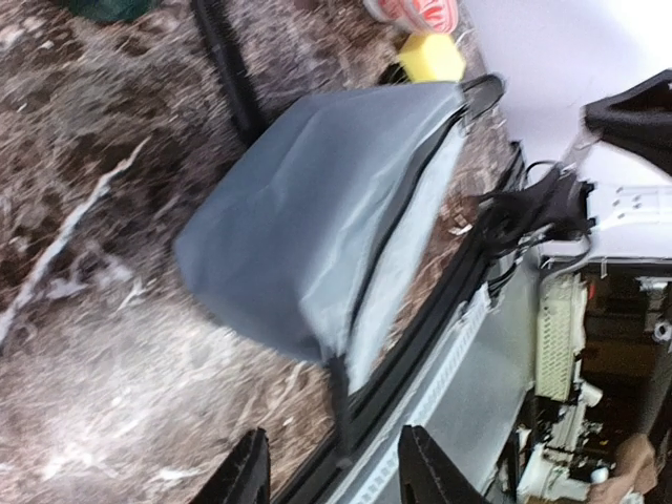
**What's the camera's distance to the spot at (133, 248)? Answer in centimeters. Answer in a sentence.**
Along the camera's viewing axis, the spot at (133, 248) is 16.4 cm out.

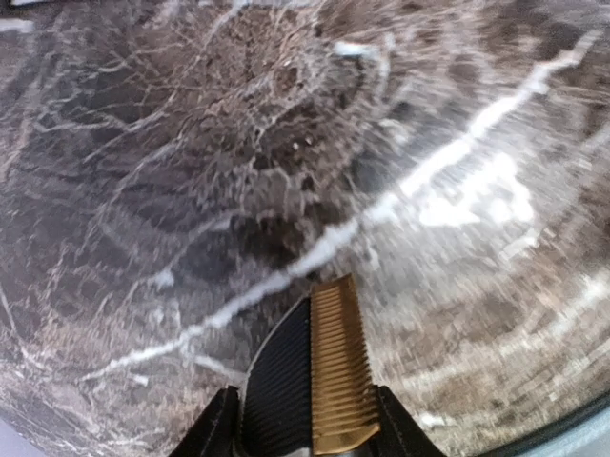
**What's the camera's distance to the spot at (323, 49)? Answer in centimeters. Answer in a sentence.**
Along the camera's viewing axis, the spot at (323, 49) is 7.4 cm out.

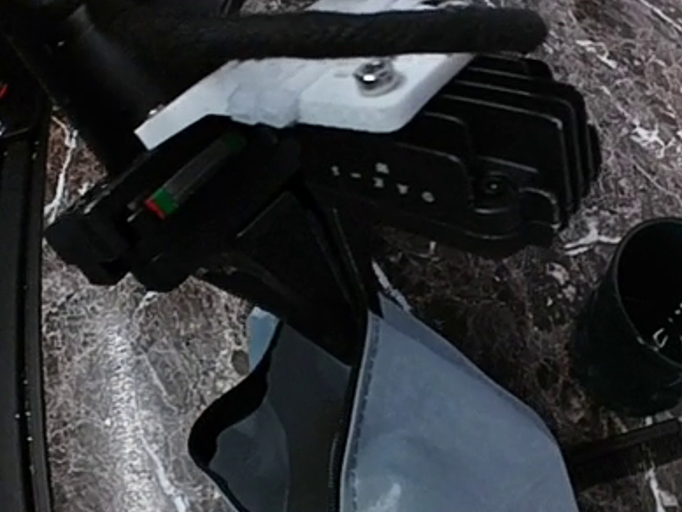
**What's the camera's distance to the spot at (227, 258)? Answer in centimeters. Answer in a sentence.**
Along the camera's viewing axis, the spot at (227, 258) is 14.5 cm out.

